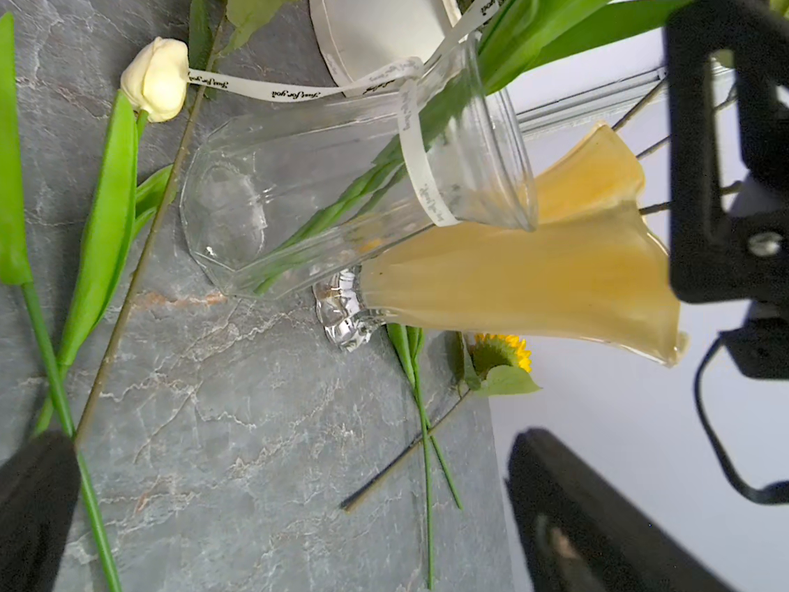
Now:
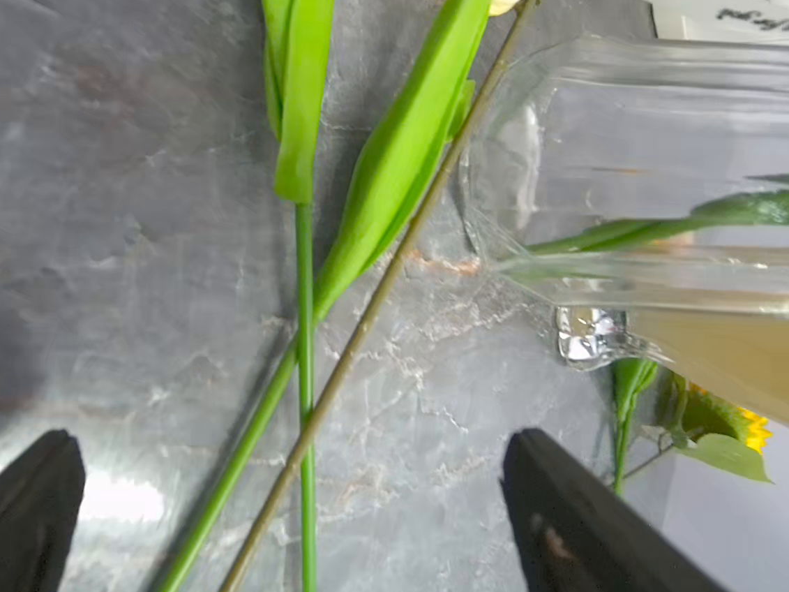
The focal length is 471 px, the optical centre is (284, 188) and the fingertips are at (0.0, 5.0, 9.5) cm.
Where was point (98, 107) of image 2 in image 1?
out of view
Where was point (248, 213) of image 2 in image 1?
out of view
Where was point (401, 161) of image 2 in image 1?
[103, 235]
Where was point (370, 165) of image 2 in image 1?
[84, 244]
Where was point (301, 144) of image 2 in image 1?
[11, 243]
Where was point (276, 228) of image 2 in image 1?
[17, 309]
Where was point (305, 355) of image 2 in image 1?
[58, 400]
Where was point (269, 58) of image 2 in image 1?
out of view
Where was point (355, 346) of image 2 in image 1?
[101, 380]
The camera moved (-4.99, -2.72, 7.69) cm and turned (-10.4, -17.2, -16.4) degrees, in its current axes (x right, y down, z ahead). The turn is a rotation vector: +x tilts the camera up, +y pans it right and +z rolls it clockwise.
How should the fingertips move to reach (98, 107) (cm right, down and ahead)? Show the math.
In image 1: out of view, so can't triangulate
Estimated depth ≈ 11.1 cm
Right of the camera = (x − centre x) × depth / focal length = (98 − 284) × 11.1 / 471 = -4.4 cm
Down from the camera = (y − centre y) × depth / focal length = (107 − 188) × 11.1 / 471 = -1.9 cm
From the fingertips = (right, down, depth) − fingertips = (-4.4, -1.9, 11.1) − (0.0, 5.0, 9.5) = (-4.4, -6.9, 1.6) cm
Between the fingers? no
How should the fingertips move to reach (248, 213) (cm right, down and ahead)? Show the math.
In image 1: out of view, so can't triangulate
Estimated depth ≈ 14.1 cm
Right of the camera = (x − centre x) × depth / focal length = (248 − 284) × 14.1 / 471 = -1.1 cm
Down from the camera = (y − centre y) × depth / focal length = (213 − 188) × 14.1 / 471 = 0.7 cm
From the fingertips = (right, down, depth) − fingertips = (-1.1, 0.7, 14.1) − (0.0, 5.0, 9.5) = (-1.1, -4.3, 4.6) cm
Between the fingers? no
